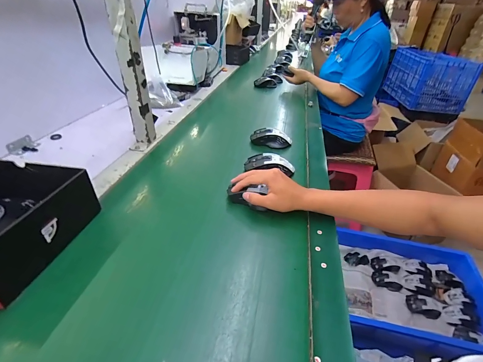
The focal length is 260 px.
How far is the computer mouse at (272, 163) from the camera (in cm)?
61.0
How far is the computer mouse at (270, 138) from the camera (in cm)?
73.4
